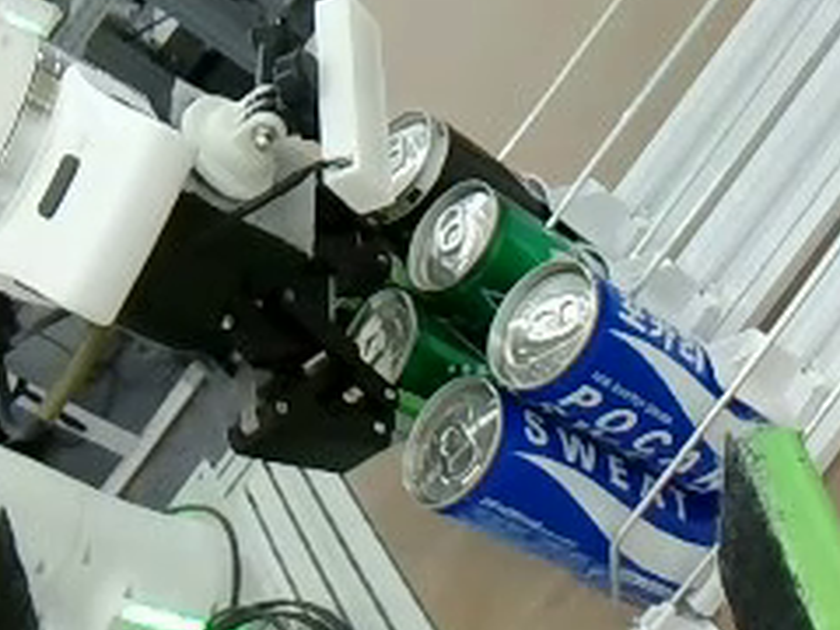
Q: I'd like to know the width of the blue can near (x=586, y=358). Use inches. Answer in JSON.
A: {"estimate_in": 1.9}
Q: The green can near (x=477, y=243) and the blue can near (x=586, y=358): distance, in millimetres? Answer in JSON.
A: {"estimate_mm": 88}
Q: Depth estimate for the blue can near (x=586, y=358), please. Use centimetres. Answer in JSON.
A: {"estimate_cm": 43.4}
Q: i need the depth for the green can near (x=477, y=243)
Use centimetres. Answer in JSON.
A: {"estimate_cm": 50.7}
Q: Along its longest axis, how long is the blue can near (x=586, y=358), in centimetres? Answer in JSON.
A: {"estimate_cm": 8.7}
